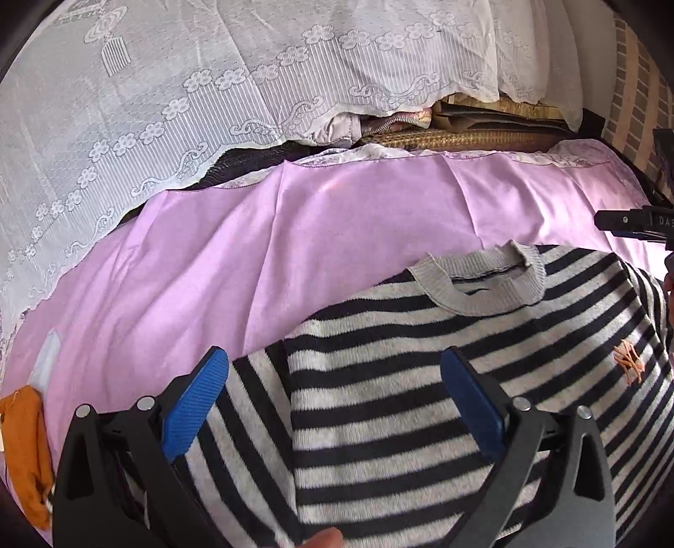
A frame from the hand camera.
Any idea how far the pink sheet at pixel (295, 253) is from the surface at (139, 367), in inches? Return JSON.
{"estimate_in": 8.2}

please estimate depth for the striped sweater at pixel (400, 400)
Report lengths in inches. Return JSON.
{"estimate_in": 6.1}

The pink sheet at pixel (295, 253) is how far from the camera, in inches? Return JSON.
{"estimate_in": 11.0}

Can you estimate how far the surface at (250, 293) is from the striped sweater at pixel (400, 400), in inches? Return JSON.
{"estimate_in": 6.9}

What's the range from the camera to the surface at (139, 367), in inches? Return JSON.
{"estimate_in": 7.4}

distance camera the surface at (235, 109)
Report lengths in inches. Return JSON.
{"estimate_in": 14.3}

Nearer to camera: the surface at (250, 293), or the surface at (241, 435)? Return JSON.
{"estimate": "surface at (241, 435)"}

